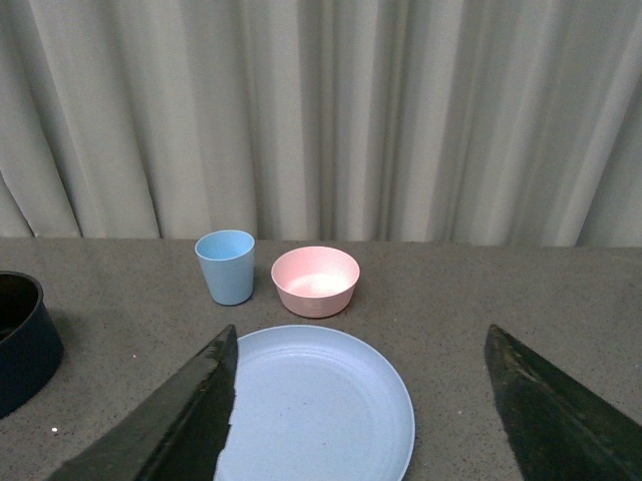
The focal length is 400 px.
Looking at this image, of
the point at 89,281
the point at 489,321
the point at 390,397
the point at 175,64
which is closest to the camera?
the point at 390,397

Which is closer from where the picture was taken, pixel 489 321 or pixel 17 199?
pixel 489 321

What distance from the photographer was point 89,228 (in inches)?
27.90

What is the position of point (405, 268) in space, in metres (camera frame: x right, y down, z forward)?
(0.131, 0.035, 0.621)

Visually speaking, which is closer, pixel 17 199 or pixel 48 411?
pixel 48 411

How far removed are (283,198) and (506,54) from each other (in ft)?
1.30

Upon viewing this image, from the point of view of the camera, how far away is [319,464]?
345mm

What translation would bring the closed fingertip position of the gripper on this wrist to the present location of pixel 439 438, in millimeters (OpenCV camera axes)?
(103, 158, 270)

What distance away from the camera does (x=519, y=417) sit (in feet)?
0.28

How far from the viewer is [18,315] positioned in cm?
47.9

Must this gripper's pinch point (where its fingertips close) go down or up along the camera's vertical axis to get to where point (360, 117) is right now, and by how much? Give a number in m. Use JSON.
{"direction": "up", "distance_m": 0.218}

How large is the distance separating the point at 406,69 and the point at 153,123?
0.39 m

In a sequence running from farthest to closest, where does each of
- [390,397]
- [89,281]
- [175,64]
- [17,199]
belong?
[17,199], [89,281], [175,64], [390,397]

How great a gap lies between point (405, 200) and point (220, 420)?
0.63m

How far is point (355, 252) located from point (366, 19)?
342 millimetres

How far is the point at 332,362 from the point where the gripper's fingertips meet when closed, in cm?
35.6

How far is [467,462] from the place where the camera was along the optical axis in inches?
13.78

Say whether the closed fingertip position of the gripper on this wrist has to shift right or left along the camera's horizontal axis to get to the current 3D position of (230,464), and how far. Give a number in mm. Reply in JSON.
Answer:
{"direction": "left", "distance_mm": 87}

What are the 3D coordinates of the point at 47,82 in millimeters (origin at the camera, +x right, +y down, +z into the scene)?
(-404, -241, 583)

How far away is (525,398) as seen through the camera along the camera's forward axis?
82 mm

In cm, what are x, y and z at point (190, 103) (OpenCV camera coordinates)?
(-19.0, -20.6, 57.7)

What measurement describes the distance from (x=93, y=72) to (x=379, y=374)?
55.3cm

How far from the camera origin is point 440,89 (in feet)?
1.89

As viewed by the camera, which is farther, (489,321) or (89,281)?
(89,281)

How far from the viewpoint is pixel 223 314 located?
529 mm

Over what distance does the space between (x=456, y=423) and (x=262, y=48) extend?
1.758 ft

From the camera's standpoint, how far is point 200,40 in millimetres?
536
